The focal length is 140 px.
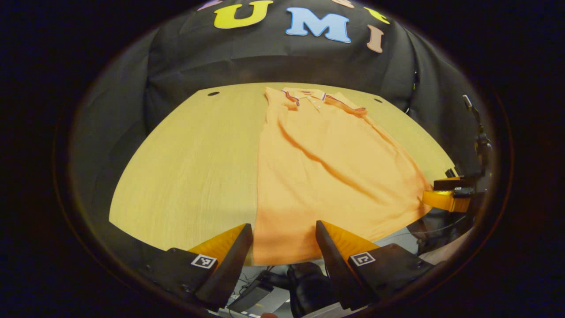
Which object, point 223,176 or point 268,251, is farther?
point 223,176

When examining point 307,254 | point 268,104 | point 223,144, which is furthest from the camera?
point 268,104

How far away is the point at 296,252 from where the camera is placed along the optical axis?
0.139m

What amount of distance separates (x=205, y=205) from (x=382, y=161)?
34.2 cm

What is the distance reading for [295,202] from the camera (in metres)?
0.188

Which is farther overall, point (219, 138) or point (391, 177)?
point (219, 138)

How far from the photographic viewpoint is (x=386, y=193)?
0.196 metres

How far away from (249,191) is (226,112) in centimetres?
30.8

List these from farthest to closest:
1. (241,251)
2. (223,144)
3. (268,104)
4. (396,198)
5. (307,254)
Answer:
(268,104) → (223,144) → (396,198) → (307,254) → (241,251)

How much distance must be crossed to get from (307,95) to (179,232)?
1.929ft

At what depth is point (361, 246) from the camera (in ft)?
0.269

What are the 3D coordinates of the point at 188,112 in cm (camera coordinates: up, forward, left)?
(20.9, 39.8, 34.0)

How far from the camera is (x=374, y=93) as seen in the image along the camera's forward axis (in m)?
0.687

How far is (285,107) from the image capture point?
0.387 m

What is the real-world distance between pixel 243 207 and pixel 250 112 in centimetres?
30.8

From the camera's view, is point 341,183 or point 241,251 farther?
point 341,183

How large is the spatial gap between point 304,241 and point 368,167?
0.634 feet

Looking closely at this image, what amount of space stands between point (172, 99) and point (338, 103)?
38.99 inches

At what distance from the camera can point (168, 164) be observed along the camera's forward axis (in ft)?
0.738

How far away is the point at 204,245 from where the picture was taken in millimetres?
86

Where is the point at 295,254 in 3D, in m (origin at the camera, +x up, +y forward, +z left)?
(-0.123, 0.137, -0.015)

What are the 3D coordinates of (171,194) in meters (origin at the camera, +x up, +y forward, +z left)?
(-0.060, 0.179, 0.188)

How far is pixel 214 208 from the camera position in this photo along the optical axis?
0.571 feet
